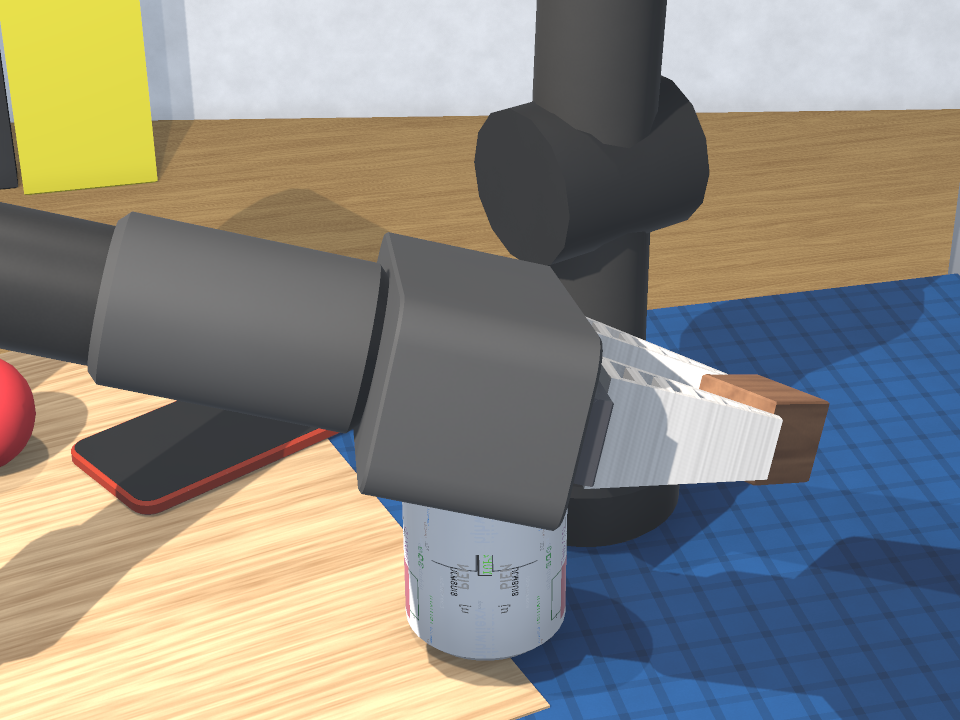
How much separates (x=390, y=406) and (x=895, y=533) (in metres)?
0.514

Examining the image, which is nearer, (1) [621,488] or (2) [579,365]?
(2) [579,365]

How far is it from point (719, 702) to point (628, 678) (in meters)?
0.042

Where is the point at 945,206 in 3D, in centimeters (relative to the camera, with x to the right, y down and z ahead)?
(74.7, -24.6, 306.6)

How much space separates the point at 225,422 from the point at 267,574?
129mm

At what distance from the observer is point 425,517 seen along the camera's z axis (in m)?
0.818

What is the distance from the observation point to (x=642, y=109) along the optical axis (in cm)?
83.8

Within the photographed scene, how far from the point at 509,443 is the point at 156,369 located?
101 mm

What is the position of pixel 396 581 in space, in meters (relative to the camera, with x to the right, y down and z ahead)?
(-0.039, 0.105, 0.903)

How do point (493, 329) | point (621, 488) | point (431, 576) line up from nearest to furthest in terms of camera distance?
point (493, 329) < point (431, 576) < point (621, 488)

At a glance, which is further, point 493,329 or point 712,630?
point 712,630

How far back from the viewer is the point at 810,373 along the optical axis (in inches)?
42.14

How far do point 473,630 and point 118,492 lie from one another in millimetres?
223

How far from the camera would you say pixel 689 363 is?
572mm

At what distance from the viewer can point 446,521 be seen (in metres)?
0.811

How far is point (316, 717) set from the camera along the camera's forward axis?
0.819m

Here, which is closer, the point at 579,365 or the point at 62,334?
the point at 579,365

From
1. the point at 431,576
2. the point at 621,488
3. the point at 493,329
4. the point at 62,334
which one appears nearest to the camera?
the point at 493,329

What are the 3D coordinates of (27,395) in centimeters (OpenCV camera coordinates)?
(-23.1, 1.8, 97.5)

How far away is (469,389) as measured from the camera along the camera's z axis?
0.482 metres

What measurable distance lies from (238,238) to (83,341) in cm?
5.1

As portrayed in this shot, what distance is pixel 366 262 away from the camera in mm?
535

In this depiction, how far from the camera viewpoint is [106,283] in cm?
50.9
